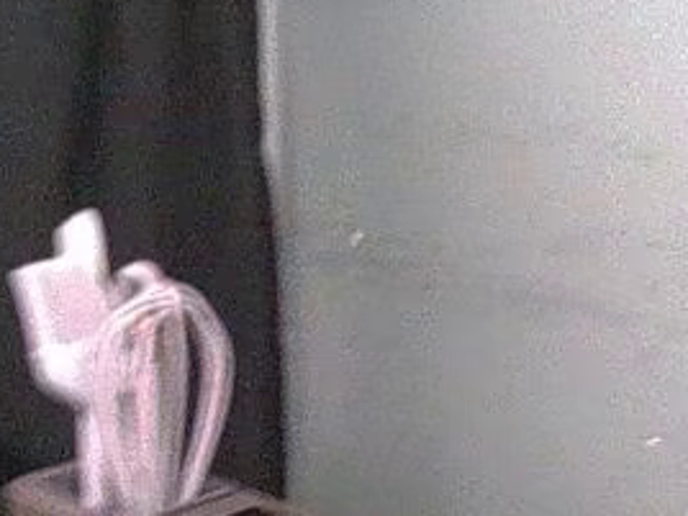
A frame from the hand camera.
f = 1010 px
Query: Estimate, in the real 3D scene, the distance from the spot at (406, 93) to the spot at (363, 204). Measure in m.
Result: 0.113
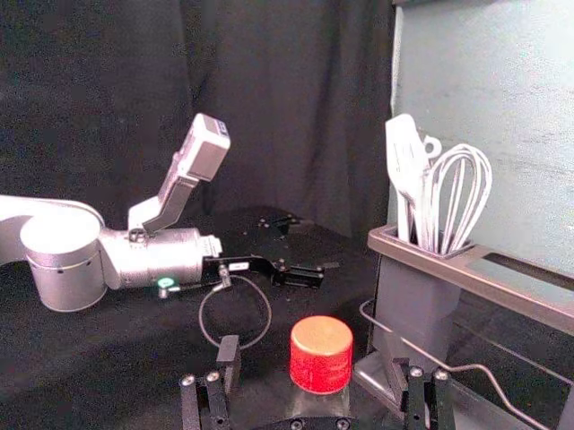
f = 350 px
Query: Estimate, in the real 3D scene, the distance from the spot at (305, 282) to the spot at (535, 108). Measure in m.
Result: 0.597
